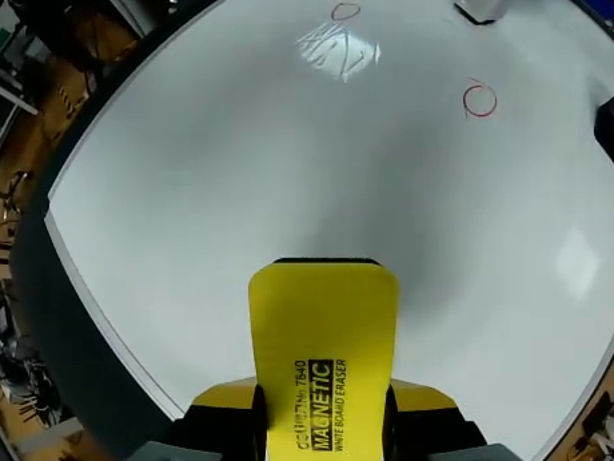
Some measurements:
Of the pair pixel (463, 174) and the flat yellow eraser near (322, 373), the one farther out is pixel (463, 174).
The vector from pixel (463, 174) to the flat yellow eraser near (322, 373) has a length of 0.169 meters.
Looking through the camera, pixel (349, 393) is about 0.083 meters away.
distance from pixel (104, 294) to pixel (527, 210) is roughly 0.360 meters
